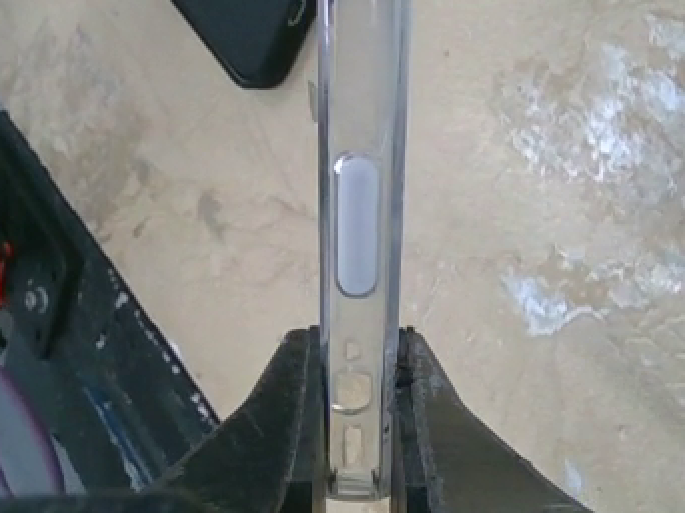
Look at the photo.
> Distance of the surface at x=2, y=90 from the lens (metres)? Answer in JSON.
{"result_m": 0.508}
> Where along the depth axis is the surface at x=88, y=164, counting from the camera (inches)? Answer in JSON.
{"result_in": 17.1}
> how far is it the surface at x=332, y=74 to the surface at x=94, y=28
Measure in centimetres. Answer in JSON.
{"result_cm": 34.6}
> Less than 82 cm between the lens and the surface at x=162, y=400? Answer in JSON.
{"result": true}
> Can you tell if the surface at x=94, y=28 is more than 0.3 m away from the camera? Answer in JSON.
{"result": true}
